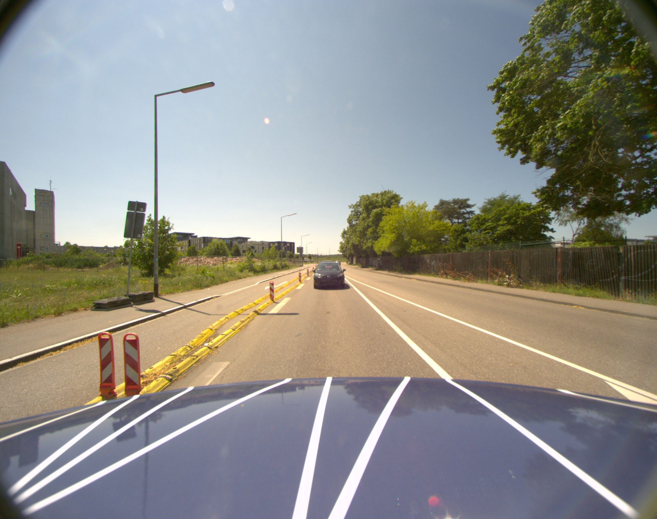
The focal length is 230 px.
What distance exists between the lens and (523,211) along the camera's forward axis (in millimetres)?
54638

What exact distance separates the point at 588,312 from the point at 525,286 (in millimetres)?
5010

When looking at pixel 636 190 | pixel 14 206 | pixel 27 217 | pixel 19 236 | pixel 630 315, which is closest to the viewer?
pixel 630 315

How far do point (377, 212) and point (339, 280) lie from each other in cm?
2277

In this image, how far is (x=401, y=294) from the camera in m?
10.9

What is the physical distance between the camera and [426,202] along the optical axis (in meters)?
29.3

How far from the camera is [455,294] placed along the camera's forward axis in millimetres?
11340

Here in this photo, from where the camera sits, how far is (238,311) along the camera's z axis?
774 centimetres

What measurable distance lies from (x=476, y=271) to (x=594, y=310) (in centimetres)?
857

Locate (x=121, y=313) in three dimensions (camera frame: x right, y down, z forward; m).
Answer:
(-6.55, 1.60, 7.25)

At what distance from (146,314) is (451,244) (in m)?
67.5

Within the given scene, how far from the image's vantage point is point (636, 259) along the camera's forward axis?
26.3 feet

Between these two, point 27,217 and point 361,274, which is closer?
point 361,274

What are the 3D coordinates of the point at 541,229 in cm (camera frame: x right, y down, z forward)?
(5013, -774, 5462)

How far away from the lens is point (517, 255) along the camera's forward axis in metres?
12.6

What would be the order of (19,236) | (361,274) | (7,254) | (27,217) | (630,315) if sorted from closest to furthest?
(630,315)
(361,274)
(7,254)
(19,236)
(27,217)

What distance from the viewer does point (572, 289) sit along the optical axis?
979 cm

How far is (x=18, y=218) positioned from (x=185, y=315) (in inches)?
3738

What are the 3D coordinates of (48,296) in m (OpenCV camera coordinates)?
(-10.94, 1.35, 8.95)

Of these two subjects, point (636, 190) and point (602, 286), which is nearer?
point (602, 286)

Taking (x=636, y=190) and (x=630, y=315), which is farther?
(x=636, y=190)

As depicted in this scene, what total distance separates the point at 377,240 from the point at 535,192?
18.3m

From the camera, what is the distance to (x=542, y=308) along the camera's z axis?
26.2ft
